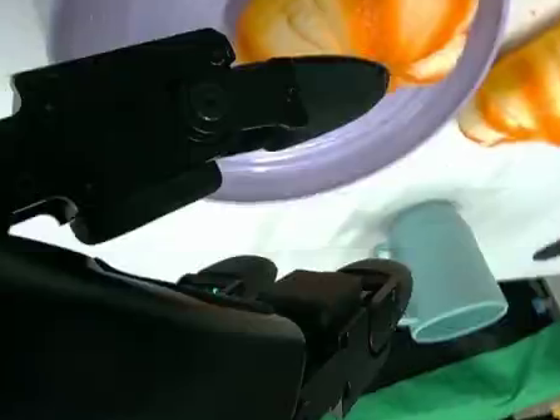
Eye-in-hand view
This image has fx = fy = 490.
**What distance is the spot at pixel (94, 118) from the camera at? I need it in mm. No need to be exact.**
78

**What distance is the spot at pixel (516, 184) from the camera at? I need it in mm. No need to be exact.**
402

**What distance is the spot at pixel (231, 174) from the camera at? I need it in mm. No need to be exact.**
288

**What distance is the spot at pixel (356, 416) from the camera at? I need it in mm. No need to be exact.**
826

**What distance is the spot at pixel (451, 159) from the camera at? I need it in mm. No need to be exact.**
351

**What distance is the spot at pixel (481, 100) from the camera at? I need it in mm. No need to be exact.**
271

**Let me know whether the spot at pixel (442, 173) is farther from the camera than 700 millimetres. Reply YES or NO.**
NO.

